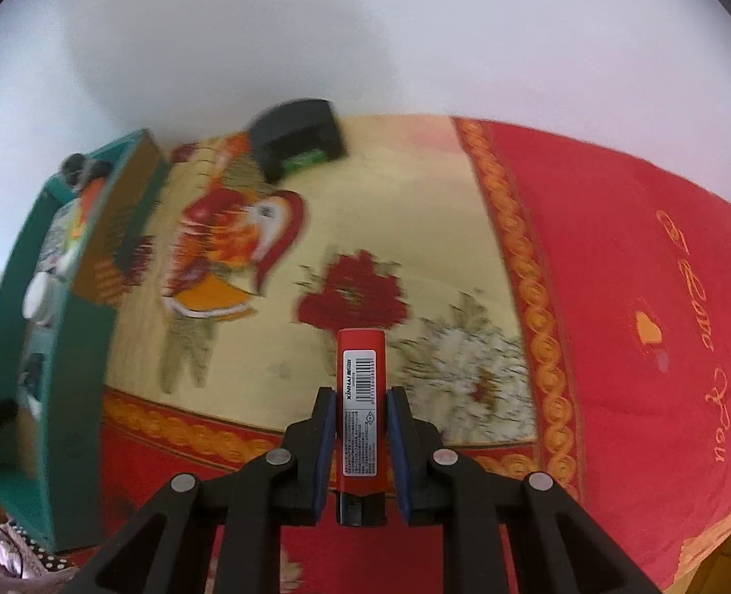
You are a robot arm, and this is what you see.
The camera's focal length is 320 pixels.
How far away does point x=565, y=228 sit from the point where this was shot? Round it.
It's 7 inches away.
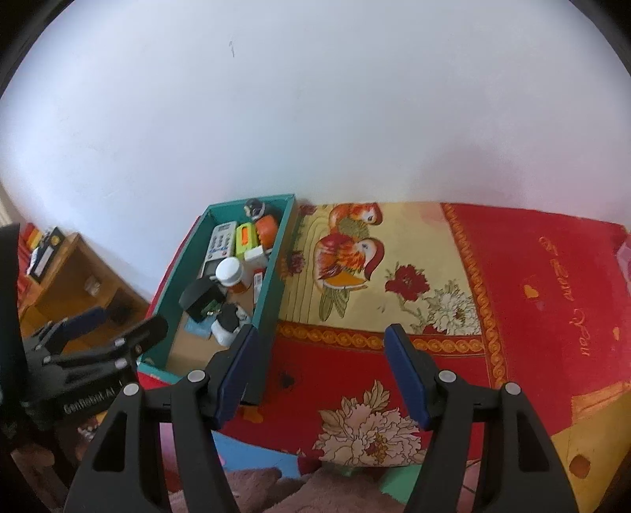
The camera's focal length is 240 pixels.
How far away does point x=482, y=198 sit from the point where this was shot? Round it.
It's 14 inches away.
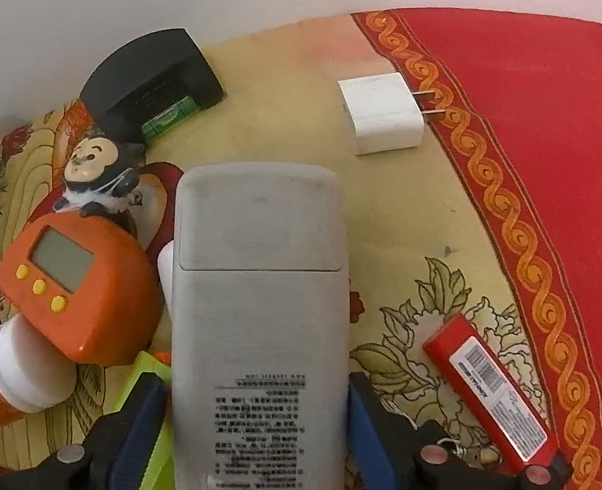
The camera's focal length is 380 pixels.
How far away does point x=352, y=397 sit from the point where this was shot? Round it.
It's 4 inches away.
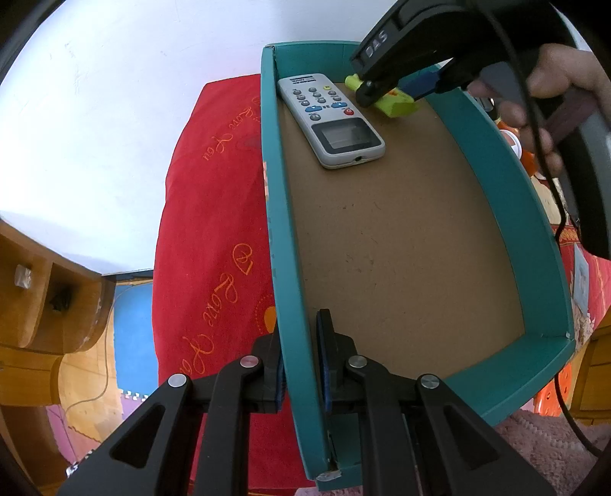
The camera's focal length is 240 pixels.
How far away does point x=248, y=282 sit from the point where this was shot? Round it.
It's 5 inches away.
